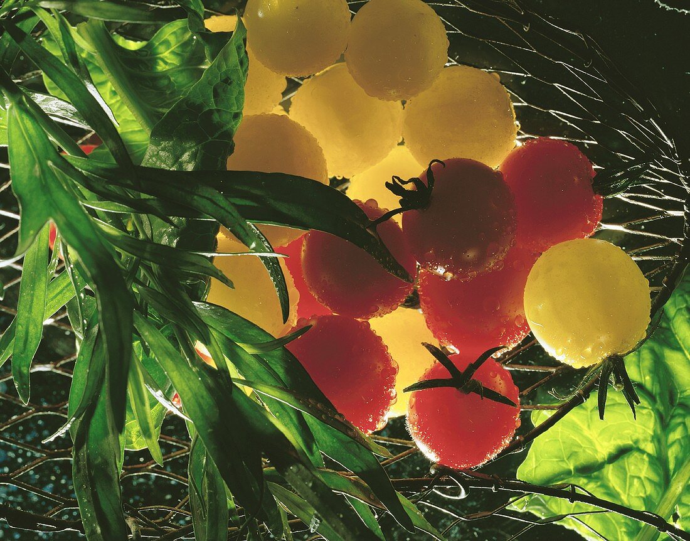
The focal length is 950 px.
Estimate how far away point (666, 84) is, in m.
0.259
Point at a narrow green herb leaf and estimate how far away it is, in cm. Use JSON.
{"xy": [256, 201], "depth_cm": 19.9}
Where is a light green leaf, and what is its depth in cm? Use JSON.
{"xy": [29, 312], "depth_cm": 20.9}
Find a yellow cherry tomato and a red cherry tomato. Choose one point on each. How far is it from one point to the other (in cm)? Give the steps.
Yellow cherry tomato: at (277, 157), depth ≈ 22.2 cm
Red cherry tomato: at (461, 220), depth ≈ 21.6 cm
Offset across the image ≈ 4.5 cm
Depth offset = 22.2 - 21.6 = 0.6 cm
Straight-line distance = √(offset across the image² + depth offset²) = √(4.5² + 0.6²) = 4.5 cm
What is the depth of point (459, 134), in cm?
23.1
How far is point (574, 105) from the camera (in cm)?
27.1
